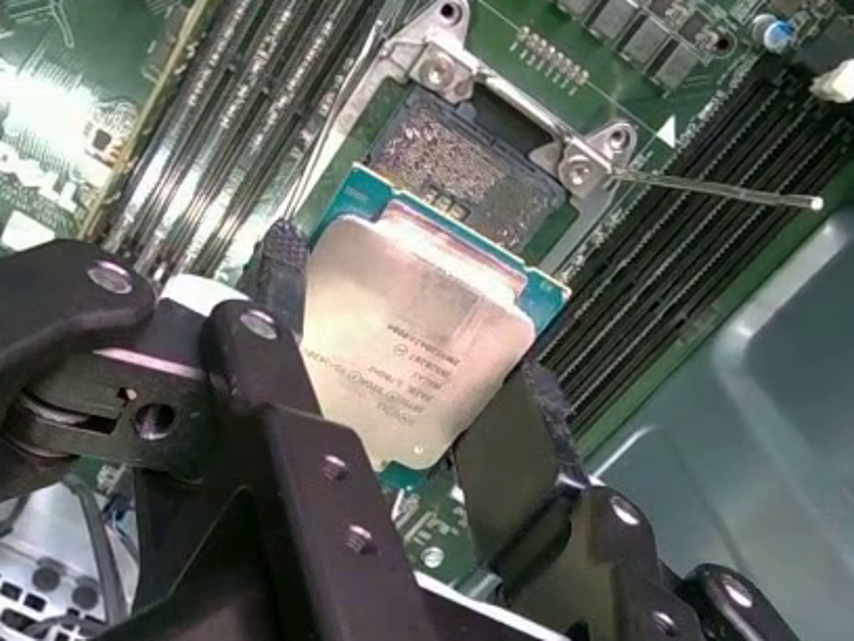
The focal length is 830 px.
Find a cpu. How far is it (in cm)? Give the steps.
Position in the image: (411, 340)
Endpoints: (306, 275), (496, 389)
Apparent size = √((496 − 306)² + (389 − 275)²) = 222 px
Actual size ≈ 4.1 cm
Distance = focal length × actual size / apparent size = 830 × 4.1 / 222 = 15.3 cm
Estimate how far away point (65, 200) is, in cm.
23.5
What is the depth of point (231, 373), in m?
0.098
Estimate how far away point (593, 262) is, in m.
0.238
